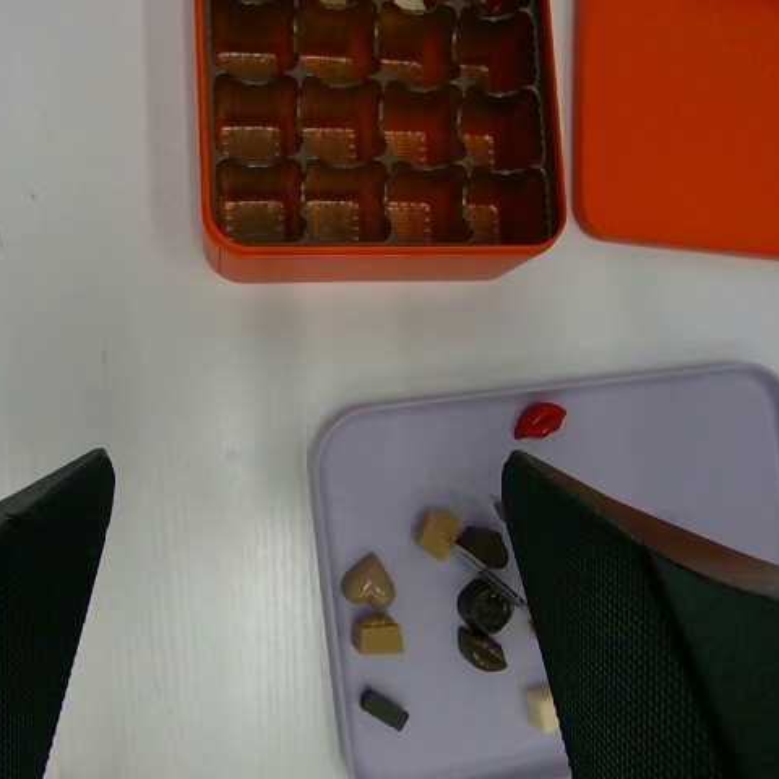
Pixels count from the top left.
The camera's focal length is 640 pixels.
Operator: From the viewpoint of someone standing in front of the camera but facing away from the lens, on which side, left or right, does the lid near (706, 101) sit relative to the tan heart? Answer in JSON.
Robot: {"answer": "right"}
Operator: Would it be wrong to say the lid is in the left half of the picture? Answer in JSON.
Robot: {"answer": "yes"}
